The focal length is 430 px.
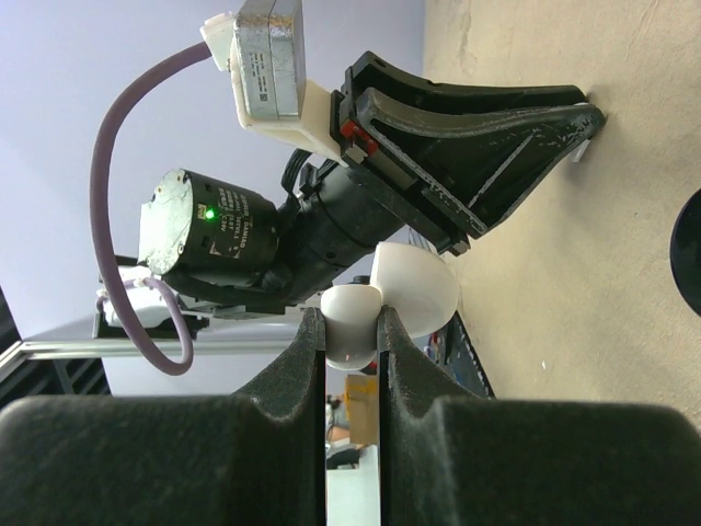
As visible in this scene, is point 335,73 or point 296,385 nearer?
point 296,385

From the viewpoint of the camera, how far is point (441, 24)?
0.586 m

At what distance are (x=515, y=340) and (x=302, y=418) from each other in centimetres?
31.7

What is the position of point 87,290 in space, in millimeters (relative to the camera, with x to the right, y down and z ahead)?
(-611, 50, 961)

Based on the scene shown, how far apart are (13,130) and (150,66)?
30.5 cm

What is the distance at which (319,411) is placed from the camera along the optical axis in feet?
0.313

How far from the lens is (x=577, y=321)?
0.821 ft

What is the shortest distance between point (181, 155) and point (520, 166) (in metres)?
0.764

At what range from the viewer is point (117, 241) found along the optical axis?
0.911 metres

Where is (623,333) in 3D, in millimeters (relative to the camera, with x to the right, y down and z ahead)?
(129, 32, 207)

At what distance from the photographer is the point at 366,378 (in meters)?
1.061

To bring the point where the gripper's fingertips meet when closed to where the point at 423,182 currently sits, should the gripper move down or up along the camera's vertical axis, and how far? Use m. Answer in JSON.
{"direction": "up", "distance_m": 0.059}

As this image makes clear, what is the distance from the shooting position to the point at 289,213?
0.252 metres

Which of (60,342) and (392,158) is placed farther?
(60,342)

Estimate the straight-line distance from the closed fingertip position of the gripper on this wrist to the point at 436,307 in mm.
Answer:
29

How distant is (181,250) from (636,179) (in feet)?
0.699

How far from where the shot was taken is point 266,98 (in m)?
0.177

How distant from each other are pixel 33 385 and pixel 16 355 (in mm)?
2047

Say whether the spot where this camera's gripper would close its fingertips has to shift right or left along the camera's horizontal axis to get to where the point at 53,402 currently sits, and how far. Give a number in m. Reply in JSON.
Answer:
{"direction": "left", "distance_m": 0.024}

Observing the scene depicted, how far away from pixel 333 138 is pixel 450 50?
16.36 inches

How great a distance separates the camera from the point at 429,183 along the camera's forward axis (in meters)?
0.216

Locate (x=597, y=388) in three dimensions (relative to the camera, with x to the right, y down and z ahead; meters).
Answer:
(0.130, 0.065, 0.231)

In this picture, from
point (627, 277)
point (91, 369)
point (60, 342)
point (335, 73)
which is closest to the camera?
point (627, 277)

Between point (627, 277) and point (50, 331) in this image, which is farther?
point (50, 331)

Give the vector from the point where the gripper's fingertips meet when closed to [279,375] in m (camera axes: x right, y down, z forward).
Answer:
(-0.015, 0.006, -0.063)

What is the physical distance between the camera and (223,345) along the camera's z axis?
3.289 feet

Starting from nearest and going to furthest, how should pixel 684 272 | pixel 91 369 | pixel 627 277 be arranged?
1. pixel 684 272
2. pixel 627 277
3. pixel 91 369
